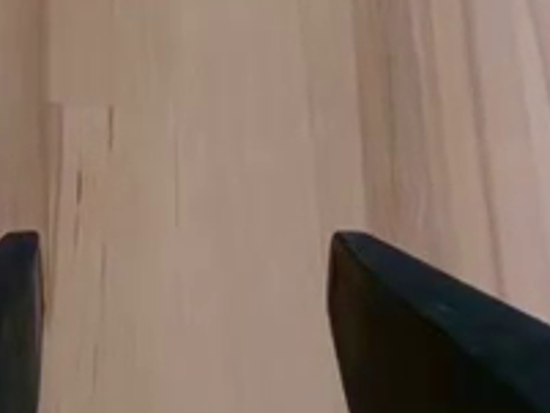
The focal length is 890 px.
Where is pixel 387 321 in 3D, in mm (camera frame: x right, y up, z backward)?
(11, -11, -93)

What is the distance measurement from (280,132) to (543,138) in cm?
11.1

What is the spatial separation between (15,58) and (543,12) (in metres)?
0.216

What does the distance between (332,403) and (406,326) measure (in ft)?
0.714

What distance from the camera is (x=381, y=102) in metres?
0.331

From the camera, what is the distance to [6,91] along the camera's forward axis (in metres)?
0.271

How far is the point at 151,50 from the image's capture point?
0.295 meters

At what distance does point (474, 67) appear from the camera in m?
0.352

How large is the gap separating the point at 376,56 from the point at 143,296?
0.419 ft

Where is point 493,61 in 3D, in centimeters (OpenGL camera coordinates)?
(8.3, 5.7, -35.7)

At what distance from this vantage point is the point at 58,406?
10.29 inches

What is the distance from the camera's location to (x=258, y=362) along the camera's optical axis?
291 millimetres

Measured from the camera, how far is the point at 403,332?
9.0 cm

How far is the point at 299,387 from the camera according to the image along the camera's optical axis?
0.972ft

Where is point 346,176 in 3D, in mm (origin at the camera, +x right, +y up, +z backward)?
(23, 11, -318)

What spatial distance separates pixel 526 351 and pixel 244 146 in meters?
0.229

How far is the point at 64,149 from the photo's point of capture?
27.6 cm

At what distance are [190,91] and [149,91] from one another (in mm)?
15
